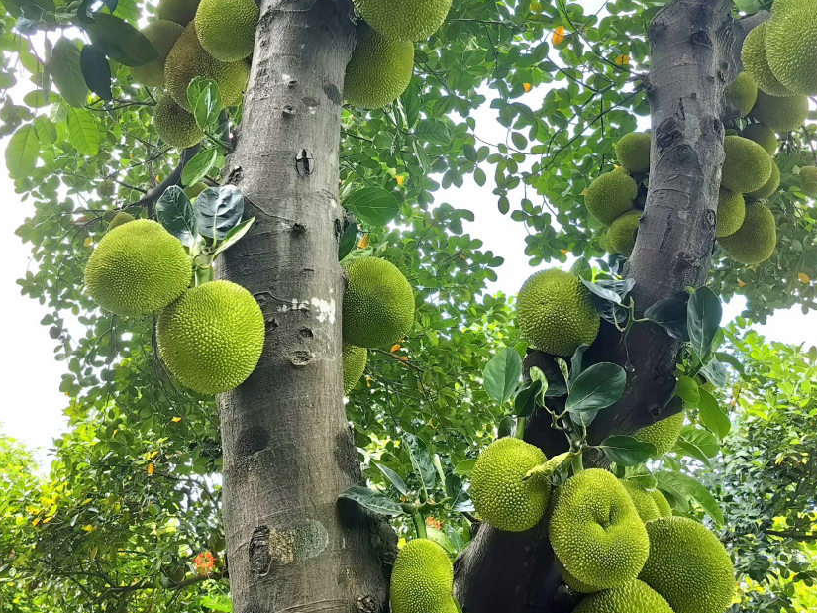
Operator: The surface at (277, 385) or the surface at (322, 126), farther from camera? Answer in JSON.
Robot: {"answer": "surface at (322, 126)"}
Operator: Checking: how far is the cluster of jackfruit @ (182, 307) from my camera right now in m? Answer in JSON.
Robot: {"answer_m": 2.29}
Operator: What's the distance to the surface at (704, 67) from the camera position in m? Answer in JSON.
Robot: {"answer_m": 3.00}
Operator: How far back from the lens is the surface at (358, 561) in m? Answer in JSON.
Robot: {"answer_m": 2.10}
Operator: need distance the surface at (704, 67) to the surface at (277, 385)
[m] Answer in JSON.
Robot: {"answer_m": 1.70}
